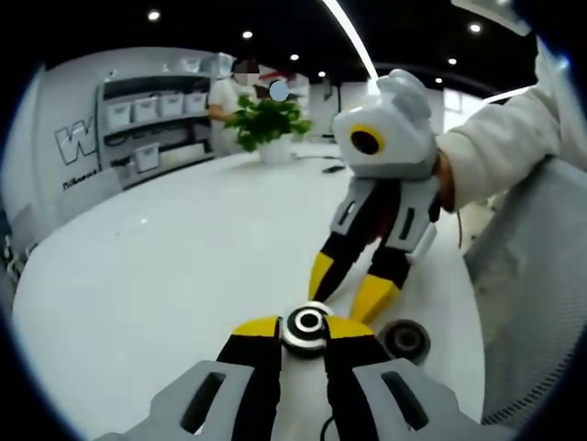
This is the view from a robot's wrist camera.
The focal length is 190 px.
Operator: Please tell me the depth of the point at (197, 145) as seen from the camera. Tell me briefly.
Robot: That's 2.183 m.
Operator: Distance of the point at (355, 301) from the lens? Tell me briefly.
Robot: That's 0.126 m.
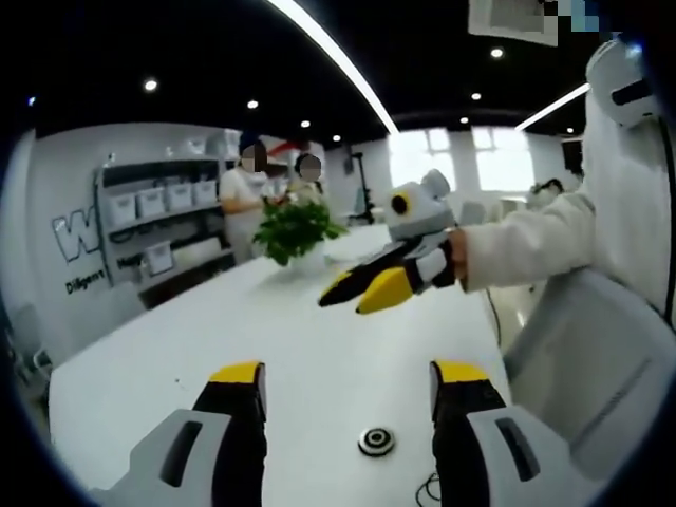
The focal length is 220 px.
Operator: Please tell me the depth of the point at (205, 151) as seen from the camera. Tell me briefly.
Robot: That's 2.158 m.
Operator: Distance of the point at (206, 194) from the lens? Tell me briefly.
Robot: That's 1.930 m.
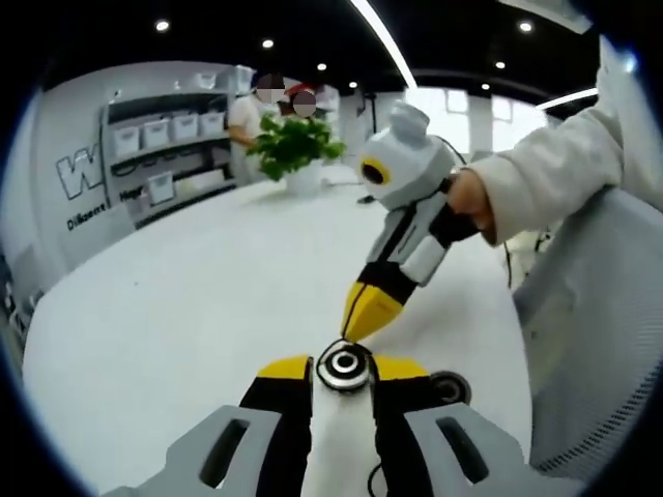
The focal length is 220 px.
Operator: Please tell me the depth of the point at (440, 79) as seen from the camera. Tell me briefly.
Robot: That's 3.329 m.
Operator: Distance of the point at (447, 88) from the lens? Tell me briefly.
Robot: That's 3.391 m.
